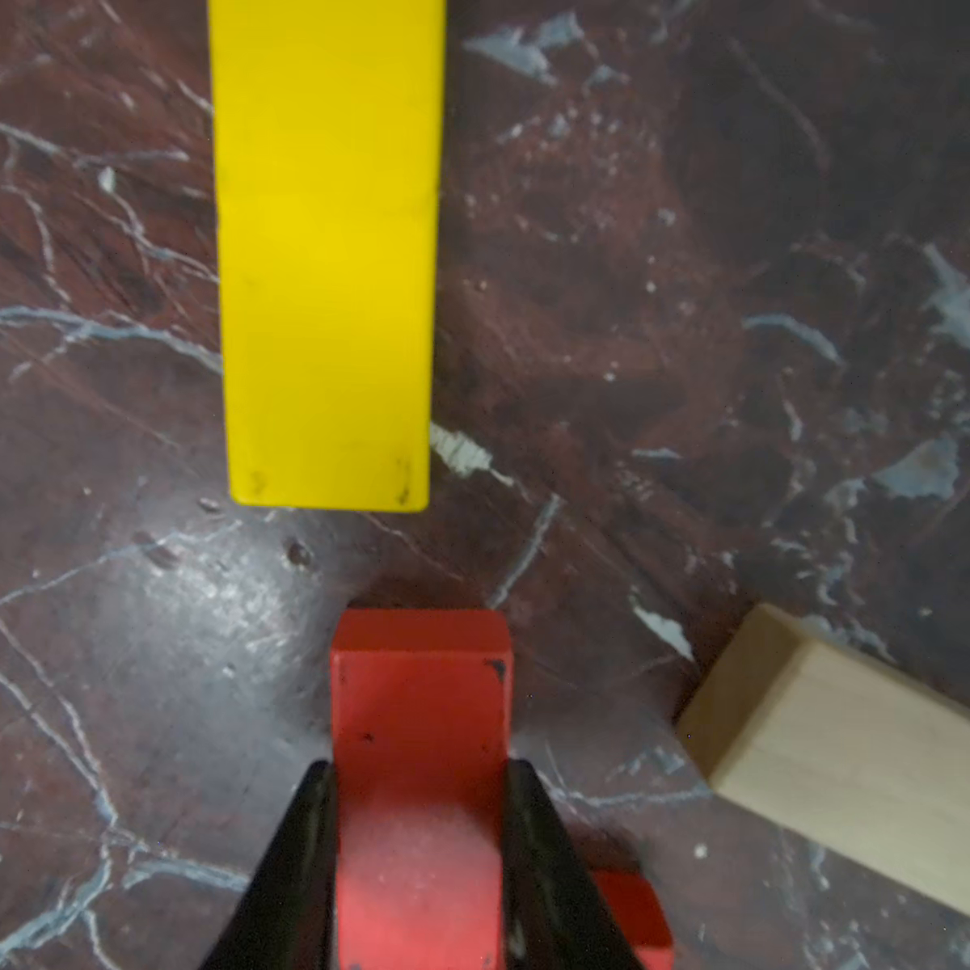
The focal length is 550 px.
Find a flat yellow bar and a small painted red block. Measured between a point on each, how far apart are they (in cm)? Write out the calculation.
Flat yellow bar: at (328, 254), depth ≈ 7.4 cm
Small painted red block: at (421, 672), depth ≈ 8.6 cm
Offset across the image ≈ 5.8 cm
Depth offset = 8.6 − 7.4 = 1.2 cm
Distance = √(offset across the image² + depth offset²) = √(5.8² + 1.2²) = 5.9 cm
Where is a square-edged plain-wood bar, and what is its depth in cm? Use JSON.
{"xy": [911, 779], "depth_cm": 9.0}
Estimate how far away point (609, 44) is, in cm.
8.1
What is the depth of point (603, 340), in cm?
9.0
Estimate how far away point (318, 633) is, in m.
0.102
